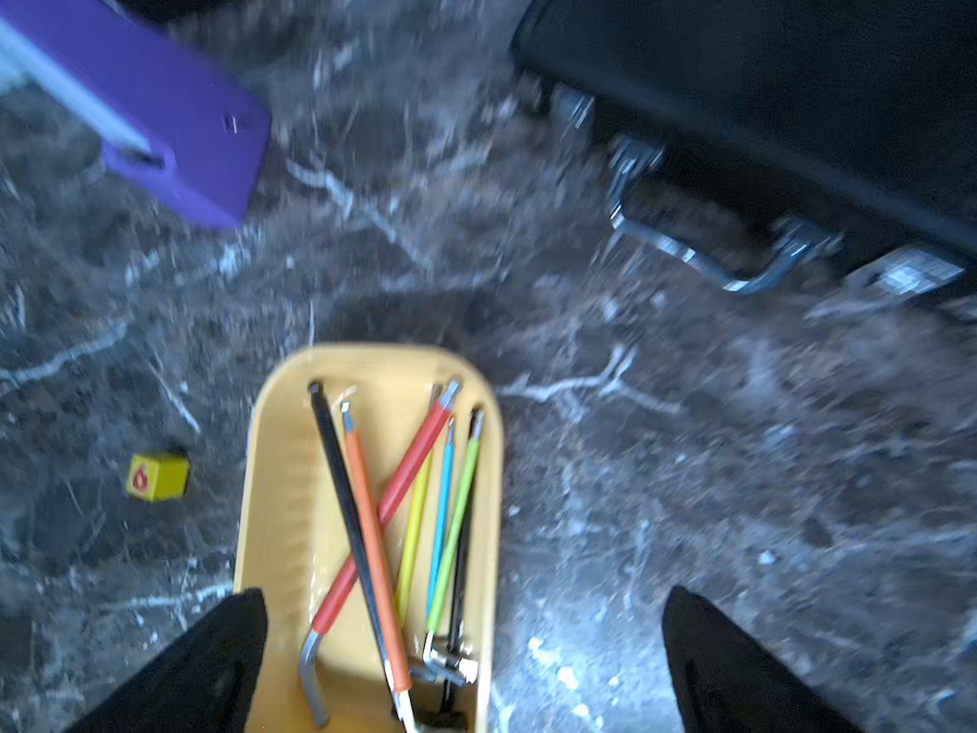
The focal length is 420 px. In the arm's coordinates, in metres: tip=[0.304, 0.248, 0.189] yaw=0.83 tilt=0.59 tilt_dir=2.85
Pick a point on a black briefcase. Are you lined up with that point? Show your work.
Black briefcase: pixel (857, 115)
Where the gripper would land: (541, 469)
Gap right in the picture ~ 0.150 m
Gap up in the picture ~ 0.166 m
Picture right, in the arm's axes = (cos(yaw), sin(yaw)) = (cos(0.83), sin(0.83)) = (0.675, 0.738)
Picture up, in the arm's axes = (-sin(yaw), cos(yaw)) = (-0.738, 0.675)
Move = gap right * picture right + gap up * picture up = 0.150 * (0.675, 0.738) + 0.166 * (-0.738, 0.675) = (-0.021, 0.223) m
Goal = tip + move = (0.304, 0.248) + (-0.021, 0.223) = (0.283, 0.471) m
Length of the move = sqrt((-0.021)**2 + 0.223**2) = 0.224 m
Lined up (within 0.02 m)? 0.224 >= 0.02, so no
